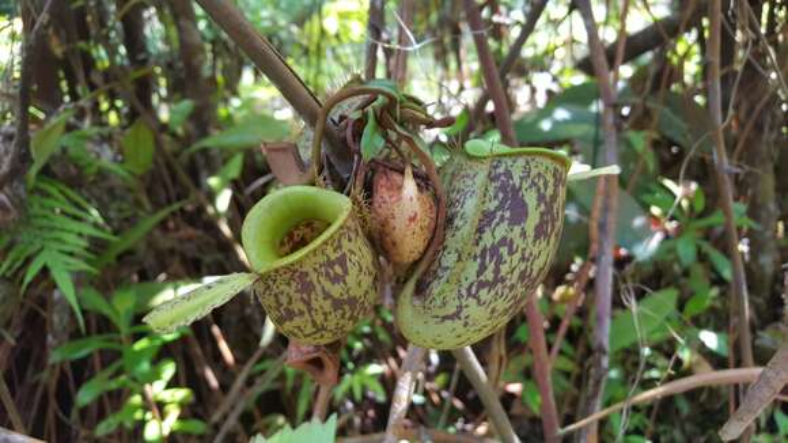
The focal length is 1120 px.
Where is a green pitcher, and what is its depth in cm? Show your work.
Pixel: (295, 268)
Endpoints: (146, 320), (368, 243)
Size in the image = √((368 − 146)² + (320 − 243)²) = 235 px
Real size ≈ 9.2 cm
Distance from the camera = focal length × real size / size in the image = 1120 × 9.2 / 235 = 43.8 cm
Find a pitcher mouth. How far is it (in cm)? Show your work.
Pixel: (291, 224)
Endpoints: (245, 250), (347, 197)
Size in the image = √((347 − 245)² + (250 − 197)²) = 115 px
Real size ≈ 4.5 cm
Distance from the camera = focal length × real size / size in the image = 1120 × 4.5 / 115 = 43.8 cm
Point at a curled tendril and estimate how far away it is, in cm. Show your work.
Pixel: (330, 108)
Endpoints: (313, 178), (367, 86)
Size in the image = √((367 − 313)² + (178 − 86)²) = 107 px
Real size ≈ 4.1 cm
Distance from the camera = focal length × real size / size in the image = 1120 × 4.1 / 107 = 42.9 cm
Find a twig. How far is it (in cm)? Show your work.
Pixel: (673, 390)
Endpoints: (559, 434), (762, 368)
Size in the image = √((762 − 559)² + (434 − 368)²) = 213 px
Real size ≈ 11.3 cm
Distance from the camera = focal length × real size / size in the image = 1120 × 11.3 / 213 = 59.4 cm
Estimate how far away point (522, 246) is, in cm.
45.6
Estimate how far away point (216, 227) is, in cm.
89.3
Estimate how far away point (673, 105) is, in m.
0.87
